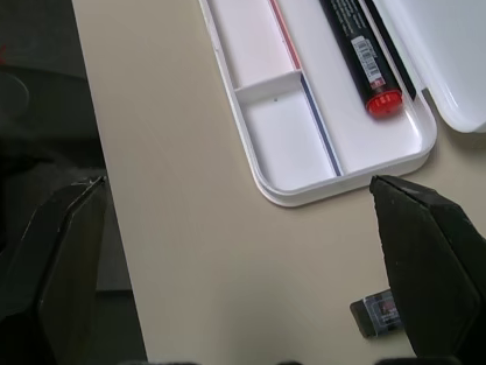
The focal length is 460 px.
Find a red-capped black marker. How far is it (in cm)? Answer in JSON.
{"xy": [372, 76], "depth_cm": 22.4}
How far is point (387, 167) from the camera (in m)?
0.212
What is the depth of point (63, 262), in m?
0.090
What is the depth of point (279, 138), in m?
0.235
